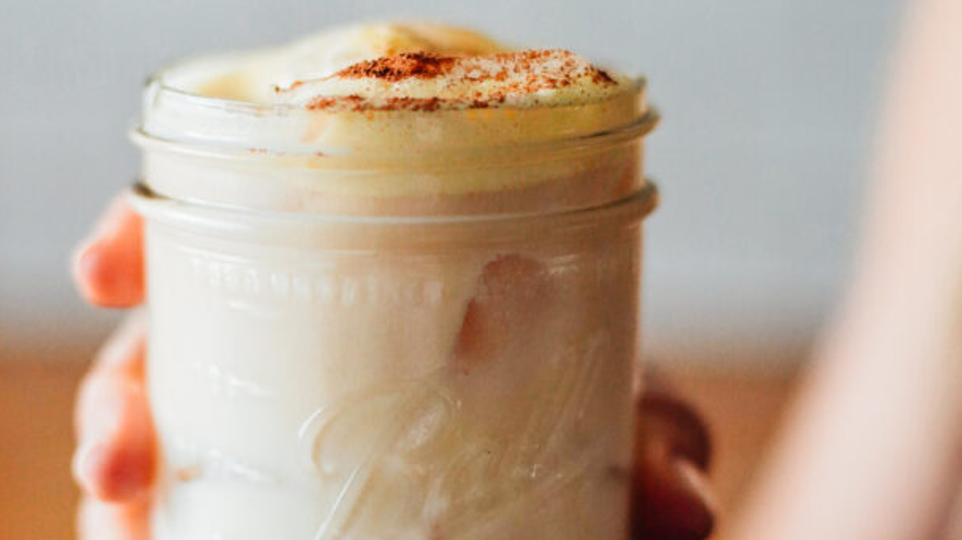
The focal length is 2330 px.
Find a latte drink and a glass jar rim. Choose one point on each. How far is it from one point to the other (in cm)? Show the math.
Latte drink: pixel (390, 422), depth: about 38.6 cm
Glass jar rim: pixel (374, 127), depth: about 37.3 cm
Difference across the image: about 4.8 cm
Depth difference = 38.6 - 37.3 = 1.3 cm
Distance = sqrt(difference across the image^2 + depth difference^2) = sqrt(4.8^2 + 1.3^2) = 5.0 cm
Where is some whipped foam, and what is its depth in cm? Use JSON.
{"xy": [411, 75], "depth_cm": 38.3}
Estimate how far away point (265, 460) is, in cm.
39.6
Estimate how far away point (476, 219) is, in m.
0.379
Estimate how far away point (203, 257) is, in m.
0.399
